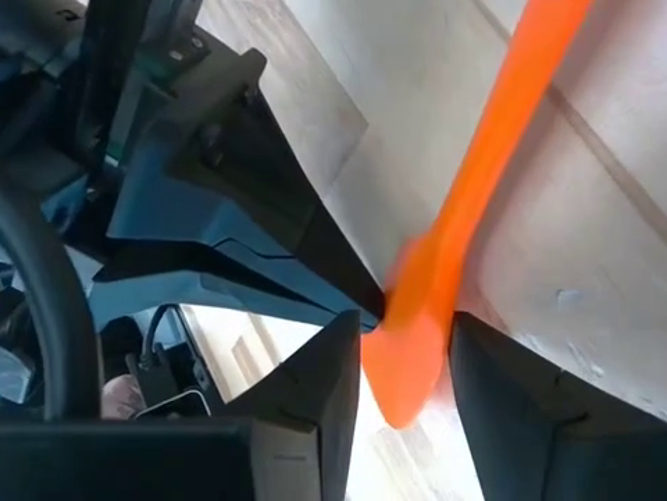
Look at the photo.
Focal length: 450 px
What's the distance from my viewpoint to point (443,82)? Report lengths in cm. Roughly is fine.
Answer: 10 cm.
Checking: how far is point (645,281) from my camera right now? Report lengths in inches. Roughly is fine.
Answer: It's roughly 3 in from the lens.
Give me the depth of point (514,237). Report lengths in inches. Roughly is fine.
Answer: About 4 in from the camera.
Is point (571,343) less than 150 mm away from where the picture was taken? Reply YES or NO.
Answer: YES.
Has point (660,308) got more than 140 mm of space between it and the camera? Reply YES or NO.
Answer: NO.
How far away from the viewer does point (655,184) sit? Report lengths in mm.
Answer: It's 70 mm away.
